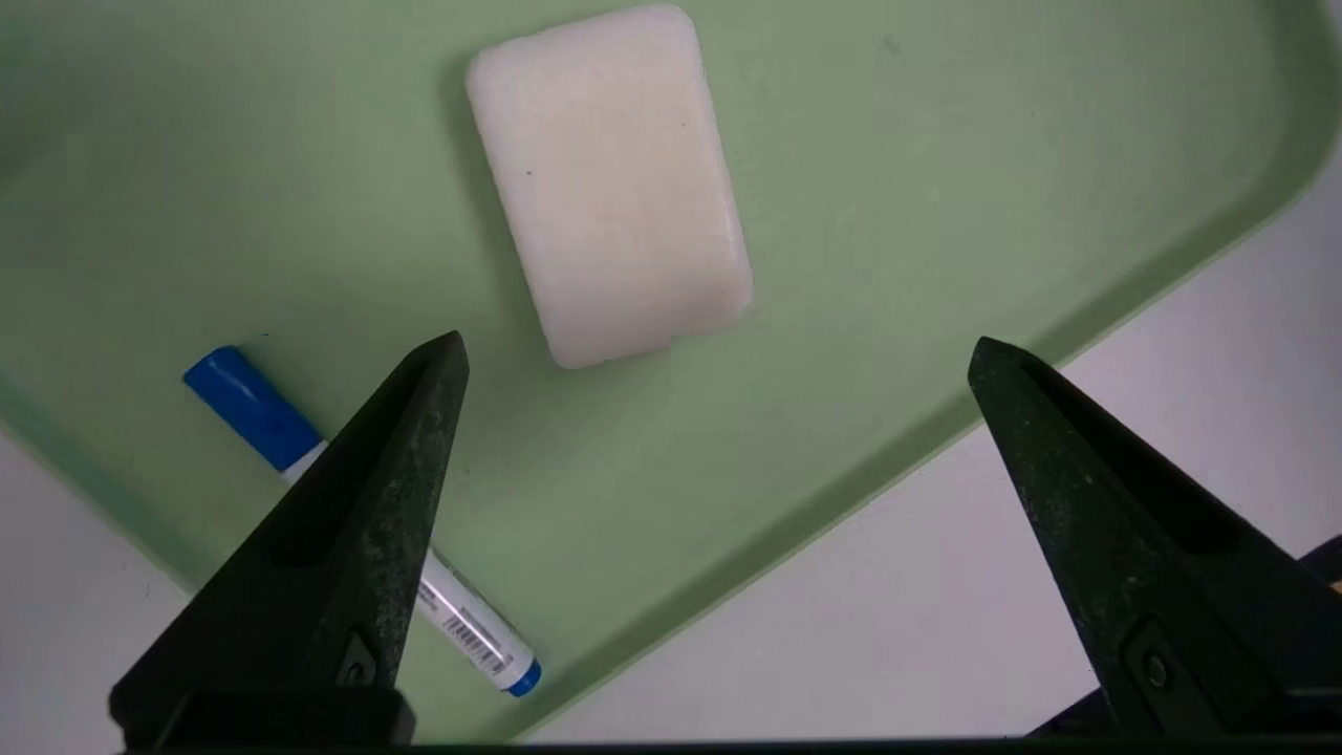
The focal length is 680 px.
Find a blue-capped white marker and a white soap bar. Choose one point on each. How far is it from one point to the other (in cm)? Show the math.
Blue-capped white marker: at (252, 410), depth ~ 19.5 cm
White soap bar: at (608, 184), depth ~ 17.7 cm
Gap across the image ~ 12.1 cm
Depth gap = 19.5 - 17.7 = 1.8 cm
Distance = sqrt(gap across the image**2 + depth gap**2) = sqrt(12.1**2 + 1.8**2) = 12.2 cm
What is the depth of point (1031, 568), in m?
0.25
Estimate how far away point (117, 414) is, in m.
0.21
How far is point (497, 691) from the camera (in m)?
0.24
